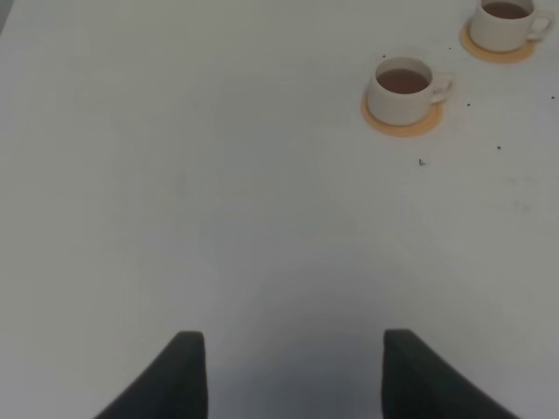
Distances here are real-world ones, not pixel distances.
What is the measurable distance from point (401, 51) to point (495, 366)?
0.24 metres

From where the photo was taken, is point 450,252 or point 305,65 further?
point 305,65

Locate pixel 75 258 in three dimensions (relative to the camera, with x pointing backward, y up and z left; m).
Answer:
(-0.321, -0.028, 0.125)

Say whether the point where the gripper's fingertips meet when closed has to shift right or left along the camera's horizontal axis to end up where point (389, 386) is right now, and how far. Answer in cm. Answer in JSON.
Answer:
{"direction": "right", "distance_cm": 1.9}

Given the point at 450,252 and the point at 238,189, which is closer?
the point at 450,252

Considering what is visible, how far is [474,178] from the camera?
0.34 meters

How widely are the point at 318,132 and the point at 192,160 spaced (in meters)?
0.09

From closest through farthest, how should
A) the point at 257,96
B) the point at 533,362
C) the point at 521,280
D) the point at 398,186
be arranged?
the point at 533,362 → the point at 521,280 → the point at 398,186 → the point at 257,96

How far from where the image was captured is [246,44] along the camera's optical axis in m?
0.42

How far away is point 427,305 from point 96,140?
0.24 meters

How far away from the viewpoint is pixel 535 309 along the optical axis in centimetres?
29.5

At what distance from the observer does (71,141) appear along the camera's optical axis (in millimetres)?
372

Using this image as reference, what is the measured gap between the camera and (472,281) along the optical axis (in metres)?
0.30

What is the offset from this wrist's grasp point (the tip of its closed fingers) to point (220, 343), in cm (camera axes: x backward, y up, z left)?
(-16.6, -4.1, 3.8)

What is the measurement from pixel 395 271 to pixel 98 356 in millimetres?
172

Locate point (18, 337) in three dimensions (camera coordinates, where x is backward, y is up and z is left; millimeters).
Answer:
(-295, -69, 146)

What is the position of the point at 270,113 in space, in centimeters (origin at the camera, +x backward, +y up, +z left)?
(-38.0, 7.1, 1.0)

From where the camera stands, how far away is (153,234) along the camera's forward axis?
328 mm

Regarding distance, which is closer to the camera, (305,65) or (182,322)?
(182,322)

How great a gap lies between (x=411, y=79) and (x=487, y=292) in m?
0.16

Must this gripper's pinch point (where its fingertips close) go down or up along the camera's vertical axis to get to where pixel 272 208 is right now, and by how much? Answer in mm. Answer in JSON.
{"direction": "up", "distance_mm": 33}

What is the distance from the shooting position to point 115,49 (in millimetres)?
423

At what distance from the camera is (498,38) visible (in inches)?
15.51

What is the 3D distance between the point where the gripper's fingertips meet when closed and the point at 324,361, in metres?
0.17

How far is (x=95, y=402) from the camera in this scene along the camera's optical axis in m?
0.28

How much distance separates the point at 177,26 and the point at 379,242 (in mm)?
251

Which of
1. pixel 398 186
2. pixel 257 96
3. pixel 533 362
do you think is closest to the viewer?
pixel 533 362
